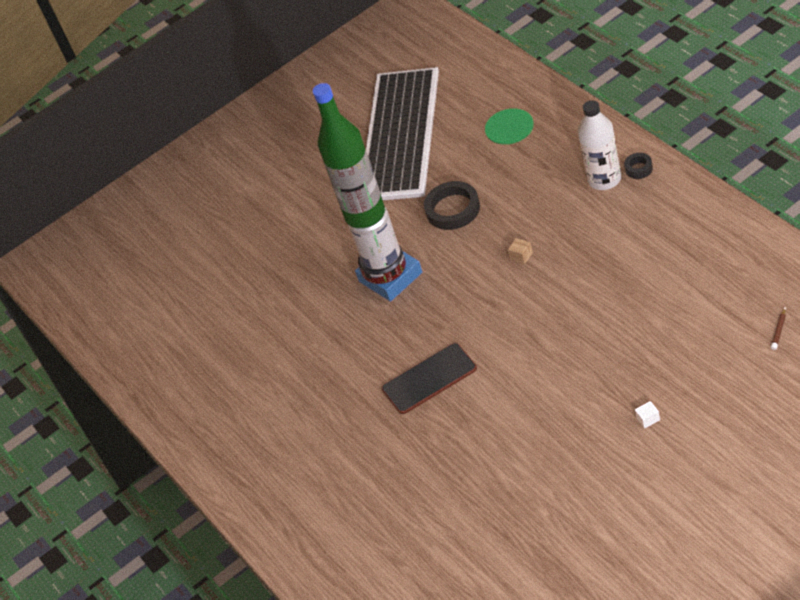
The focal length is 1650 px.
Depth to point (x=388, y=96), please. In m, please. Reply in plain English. The distance between the lens and point (x=388, y=96) is 3.38 m.
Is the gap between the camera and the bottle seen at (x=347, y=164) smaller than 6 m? Yes.
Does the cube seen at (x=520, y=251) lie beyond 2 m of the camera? Yes.
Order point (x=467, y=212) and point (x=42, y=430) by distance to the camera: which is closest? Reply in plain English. Between point (x=42, y=430) and point (x=467, y=212), the nearer to the camera turns out to be point (x=467, y=212).
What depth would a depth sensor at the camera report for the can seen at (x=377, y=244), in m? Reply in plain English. The distance between the lens and the can seen at (x=377, y=244) is 2.95 m.
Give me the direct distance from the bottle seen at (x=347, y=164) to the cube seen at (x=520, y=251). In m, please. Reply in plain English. The real-world distance between the bottle seen at (x=347, y=164) and the cube seen at (x=520, y=251) is approximately 0.39 m.
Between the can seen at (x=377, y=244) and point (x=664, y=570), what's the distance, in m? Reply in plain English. The estimated distance from point (x=664, y=570) to the can seen at (x=377, y=244) is 0.79 m.
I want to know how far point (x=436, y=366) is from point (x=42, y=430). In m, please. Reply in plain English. The Euclidean distance from point (x=436, y=366) to point (x=42, y=430) measures 1.56 m.
